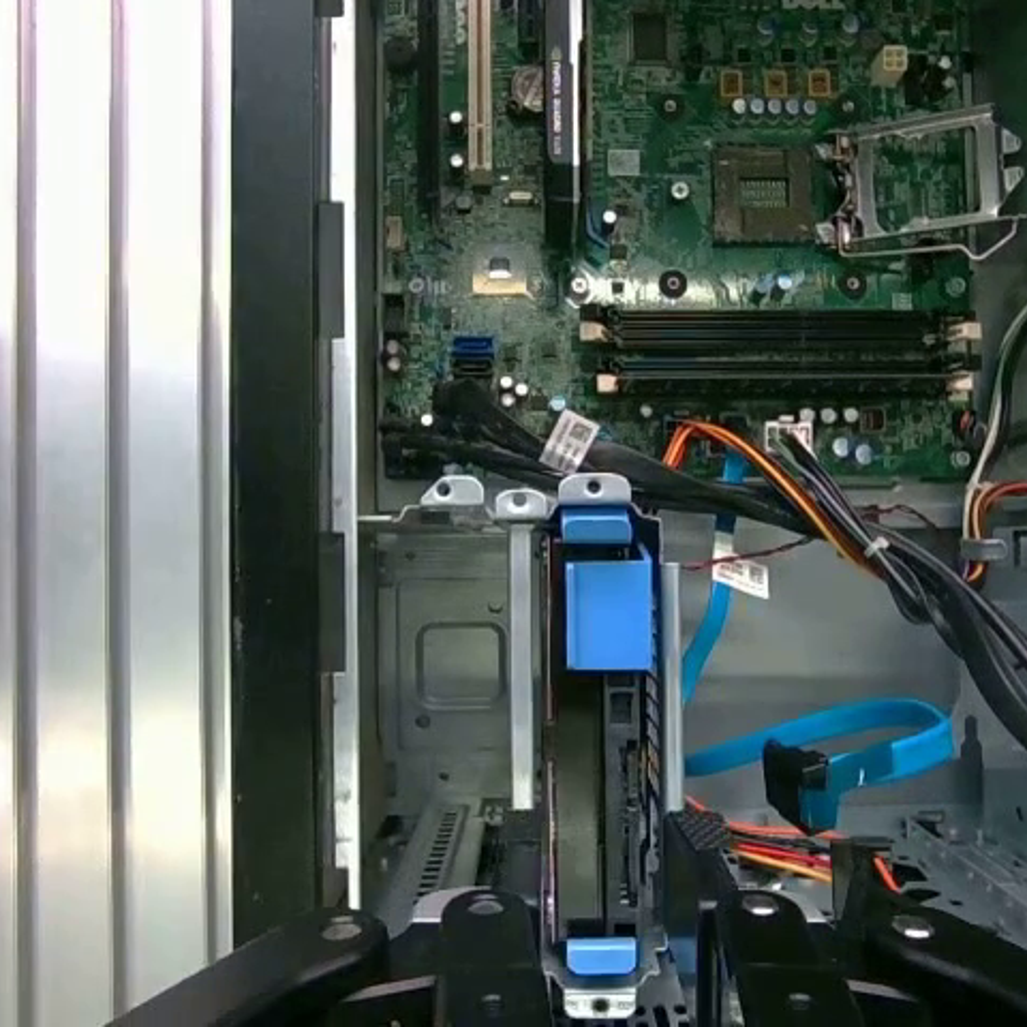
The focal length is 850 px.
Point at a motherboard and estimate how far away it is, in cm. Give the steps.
Pixel: (632, 230)
Opposite edges: (384, 240), (955, 240)
Size in the image = 955 − 384 = 571 px
True size ≈ 23.1 cm
Distance from the camera = focal length × true size / size in the image = 850 × 23.1 / 571 = 34.4 cm
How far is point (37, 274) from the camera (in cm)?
36.3
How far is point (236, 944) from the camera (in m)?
0.184
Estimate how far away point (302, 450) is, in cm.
18.8
